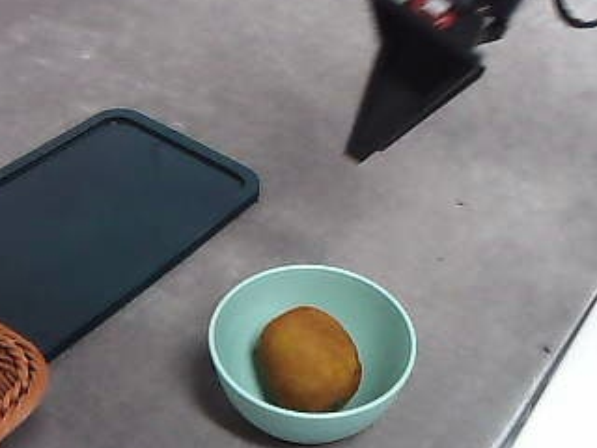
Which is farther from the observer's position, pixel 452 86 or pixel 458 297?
pixel 458 297

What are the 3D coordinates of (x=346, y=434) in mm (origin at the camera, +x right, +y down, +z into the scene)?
(27, 121, 480)

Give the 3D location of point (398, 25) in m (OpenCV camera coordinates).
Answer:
(0.054, -0.106, 0.462)

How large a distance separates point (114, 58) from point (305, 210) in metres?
0.268

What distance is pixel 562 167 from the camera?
73.5cm

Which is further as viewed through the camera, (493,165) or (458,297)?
(493,165)

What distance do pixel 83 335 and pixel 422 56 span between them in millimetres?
274

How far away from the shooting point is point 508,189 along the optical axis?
70.1 centimetres

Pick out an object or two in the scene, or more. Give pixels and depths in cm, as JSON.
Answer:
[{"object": "teal bowl", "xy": [239, 366], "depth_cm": 51.0}, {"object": "orange-brown fruit", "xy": [306, 359], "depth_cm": 48.5}, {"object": "plate", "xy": [69, 221], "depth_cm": 62.3}, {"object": "desk", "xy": [293, 6], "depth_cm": 92.1}]

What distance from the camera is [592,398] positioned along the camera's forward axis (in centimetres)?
52.8

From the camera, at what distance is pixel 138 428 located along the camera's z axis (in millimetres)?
492

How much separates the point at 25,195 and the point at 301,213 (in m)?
0.204

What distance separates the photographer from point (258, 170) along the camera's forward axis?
694 millimetres

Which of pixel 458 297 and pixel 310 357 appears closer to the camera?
pixel 310 357

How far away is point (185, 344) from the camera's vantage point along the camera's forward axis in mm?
546

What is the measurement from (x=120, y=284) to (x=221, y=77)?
289mm

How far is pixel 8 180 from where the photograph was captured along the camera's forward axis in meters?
0.651

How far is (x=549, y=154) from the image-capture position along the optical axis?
749 mm
